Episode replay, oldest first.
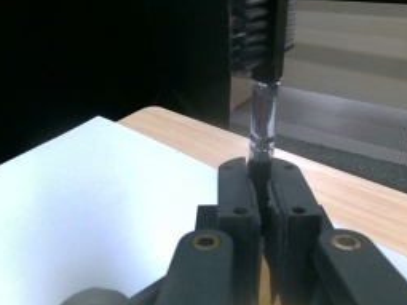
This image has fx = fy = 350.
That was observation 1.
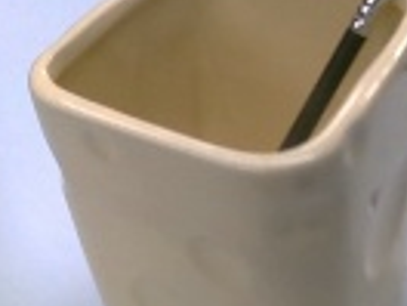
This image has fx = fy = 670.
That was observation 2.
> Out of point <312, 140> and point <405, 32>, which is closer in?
point <312, 140>
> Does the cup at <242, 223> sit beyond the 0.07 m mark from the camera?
yes
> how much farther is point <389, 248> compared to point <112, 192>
0.028 m
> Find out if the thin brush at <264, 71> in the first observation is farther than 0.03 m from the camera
yes
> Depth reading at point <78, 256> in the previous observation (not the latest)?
0.318 m
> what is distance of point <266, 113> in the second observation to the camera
0.222 m
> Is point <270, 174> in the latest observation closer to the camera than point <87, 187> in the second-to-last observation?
yes
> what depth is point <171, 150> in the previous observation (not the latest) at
0.444 m
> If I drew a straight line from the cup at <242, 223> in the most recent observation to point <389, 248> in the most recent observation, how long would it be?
0.064 m
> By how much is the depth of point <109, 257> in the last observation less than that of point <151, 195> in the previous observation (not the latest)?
0.194 m
